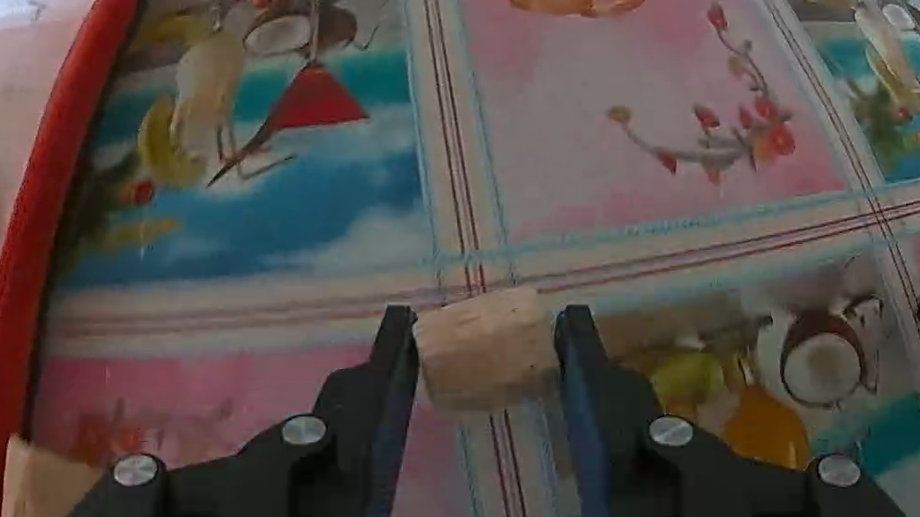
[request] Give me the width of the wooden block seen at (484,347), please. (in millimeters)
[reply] 25 millimeters
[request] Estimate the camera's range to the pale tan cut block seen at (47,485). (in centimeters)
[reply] Roughly 8.6 centimeters.
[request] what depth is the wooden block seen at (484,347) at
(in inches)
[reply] Maybe 4.0 inches.
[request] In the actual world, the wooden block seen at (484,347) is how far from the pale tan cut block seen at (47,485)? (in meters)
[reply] It's about 0.107 meters.
